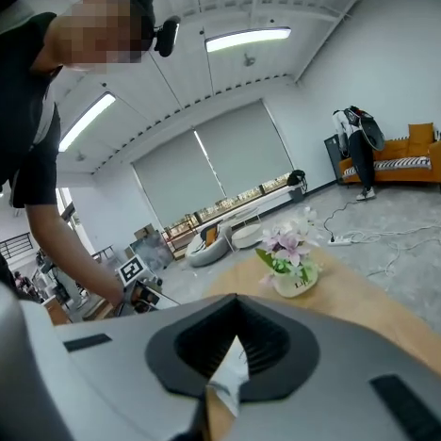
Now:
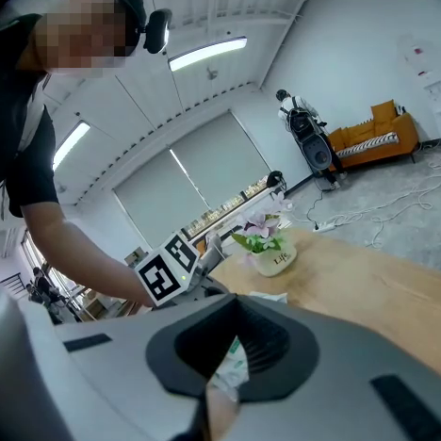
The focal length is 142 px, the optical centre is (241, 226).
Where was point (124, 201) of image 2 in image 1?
[142, 176]
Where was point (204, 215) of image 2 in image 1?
[219, 202]
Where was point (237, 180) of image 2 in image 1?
[258, 172]
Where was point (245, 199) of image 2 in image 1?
[262, 193]
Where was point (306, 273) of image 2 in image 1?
[325, 305]
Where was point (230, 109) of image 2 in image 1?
[262, 99]
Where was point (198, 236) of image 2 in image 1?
[209, 222]
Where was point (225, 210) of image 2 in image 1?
[241, 201]
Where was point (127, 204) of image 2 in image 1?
[144, 179]
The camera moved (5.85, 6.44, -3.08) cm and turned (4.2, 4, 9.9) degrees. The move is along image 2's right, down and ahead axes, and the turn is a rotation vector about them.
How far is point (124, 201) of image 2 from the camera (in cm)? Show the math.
In image 1: (142, 176)
Lens distortion: too large to triangulate
Depth by eye ≈ 300.2 cm
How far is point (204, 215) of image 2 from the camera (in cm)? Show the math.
In image 1: (219, 202)
Lens distortion: small
With the camera's turn undone = (219, 202) rotated by (-4.2, -4, -9.9) degrees = (206, 217)
Shift in x = 206 − 204 = 2 px, too small to triangulate
Depth by eye ≈ 346.7 cm
